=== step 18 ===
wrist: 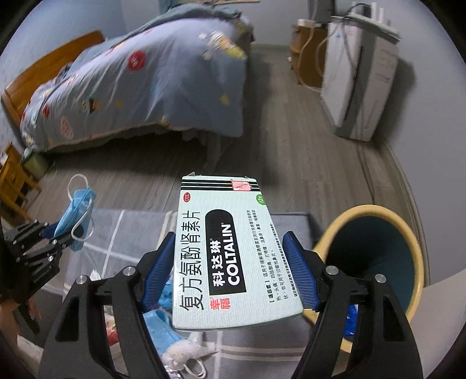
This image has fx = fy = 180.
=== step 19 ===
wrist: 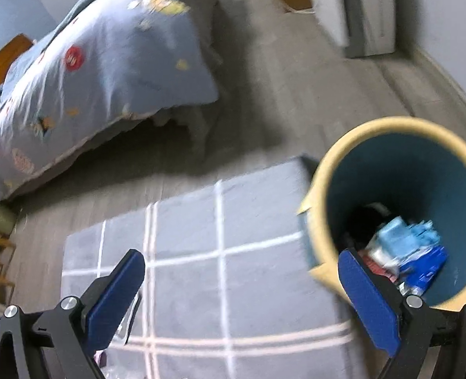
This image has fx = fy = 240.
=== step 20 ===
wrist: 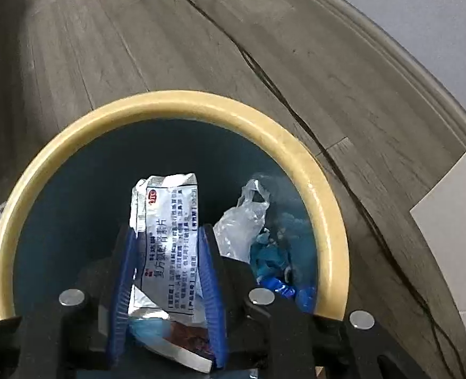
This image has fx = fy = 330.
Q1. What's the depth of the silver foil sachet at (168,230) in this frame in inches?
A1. roughly 5 in

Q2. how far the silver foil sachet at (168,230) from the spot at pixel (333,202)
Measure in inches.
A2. roughly 4 in

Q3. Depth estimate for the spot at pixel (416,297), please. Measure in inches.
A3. roughly 15 in

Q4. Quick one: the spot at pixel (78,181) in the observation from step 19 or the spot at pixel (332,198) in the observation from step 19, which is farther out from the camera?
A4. the spot at pixel (78,181) in the observation from step 19

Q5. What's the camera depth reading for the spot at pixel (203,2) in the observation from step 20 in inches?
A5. roughly 26 in

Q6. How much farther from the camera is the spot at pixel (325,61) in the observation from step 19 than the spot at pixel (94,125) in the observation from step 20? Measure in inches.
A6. 21 in

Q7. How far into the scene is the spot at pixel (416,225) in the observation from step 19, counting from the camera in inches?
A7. roughly 13 in

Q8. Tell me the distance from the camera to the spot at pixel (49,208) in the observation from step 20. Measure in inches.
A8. roughly 10 in

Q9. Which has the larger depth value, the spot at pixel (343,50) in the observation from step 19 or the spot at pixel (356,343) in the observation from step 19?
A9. the spot at pixel (343,50) in the observation from step 19

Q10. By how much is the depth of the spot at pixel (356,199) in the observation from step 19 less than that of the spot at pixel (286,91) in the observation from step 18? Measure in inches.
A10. 28 in

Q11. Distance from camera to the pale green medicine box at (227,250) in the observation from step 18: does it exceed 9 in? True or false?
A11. false

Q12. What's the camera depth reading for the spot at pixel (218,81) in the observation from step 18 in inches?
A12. roughly 17 in

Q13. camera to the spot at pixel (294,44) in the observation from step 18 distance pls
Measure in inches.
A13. roughly 42 in

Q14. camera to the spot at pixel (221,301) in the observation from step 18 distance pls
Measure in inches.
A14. roughly 3 in

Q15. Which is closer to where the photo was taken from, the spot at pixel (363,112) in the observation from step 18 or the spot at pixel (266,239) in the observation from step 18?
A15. the spot at pixel (266,239) in the observation from step 18

